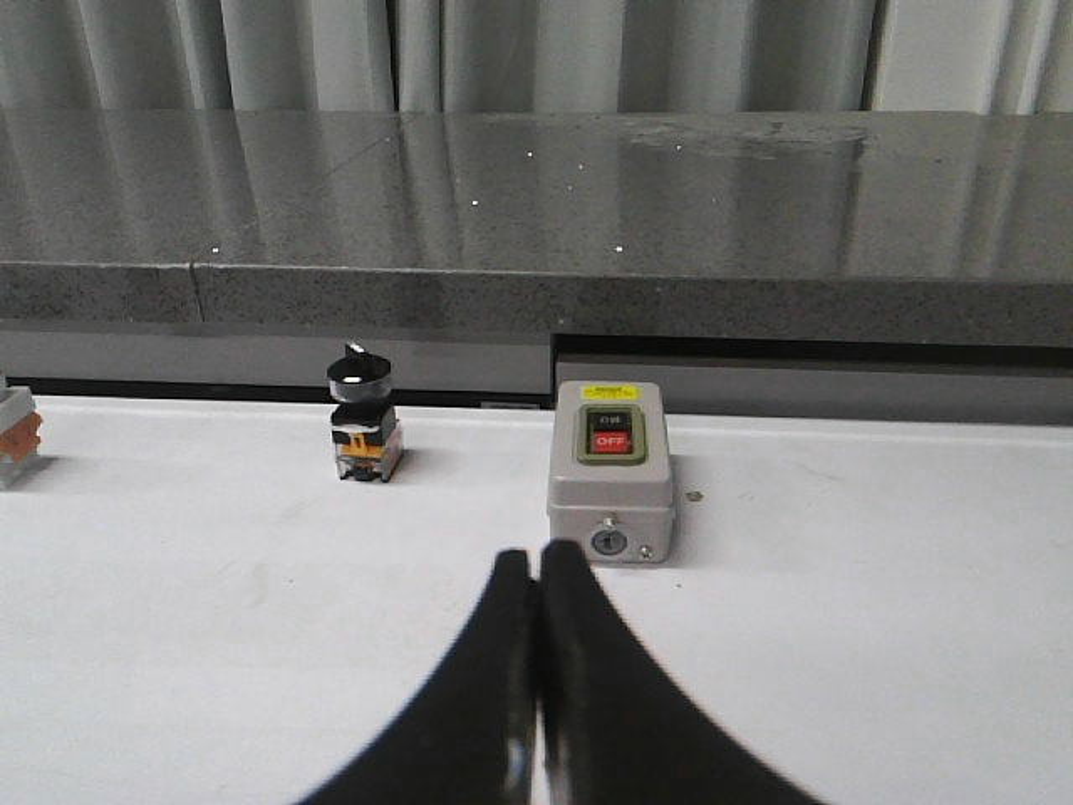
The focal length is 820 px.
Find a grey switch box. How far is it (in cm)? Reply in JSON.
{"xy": [609, 482], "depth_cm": 37.4}
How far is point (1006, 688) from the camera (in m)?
0.326
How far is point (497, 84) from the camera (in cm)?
109.2
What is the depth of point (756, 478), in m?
0.463
